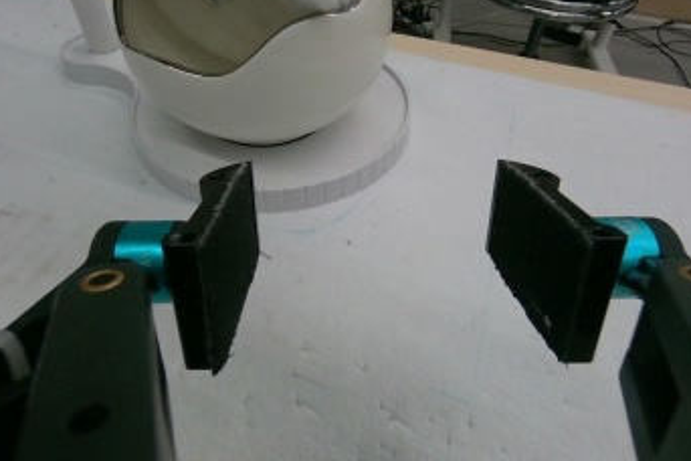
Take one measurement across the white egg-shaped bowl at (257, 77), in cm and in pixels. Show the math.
Real size ≈ 11.9 cm
Opposite edges: (128, 60), (382, 60)
Apparent size = 382 − 128 = 254 px
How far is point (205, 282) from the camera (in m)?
0.078
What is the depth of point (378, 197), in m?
0.233
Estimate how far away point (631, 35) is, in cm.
188.3
